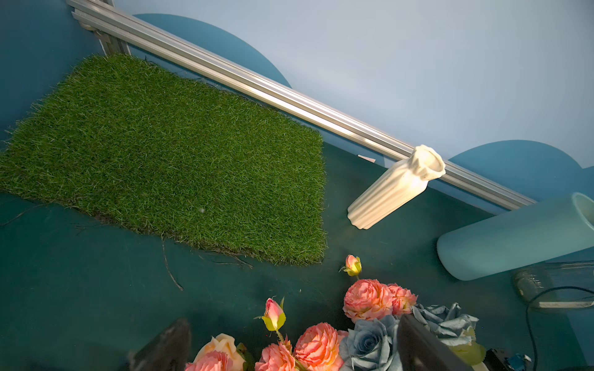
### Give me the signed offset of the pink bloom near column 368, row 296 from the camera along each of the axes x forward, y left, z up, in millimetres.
[294, -107, -127]

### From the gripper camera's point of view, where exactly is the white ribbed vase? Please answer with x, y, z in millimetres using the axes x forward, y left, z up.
[298, -155, 21]

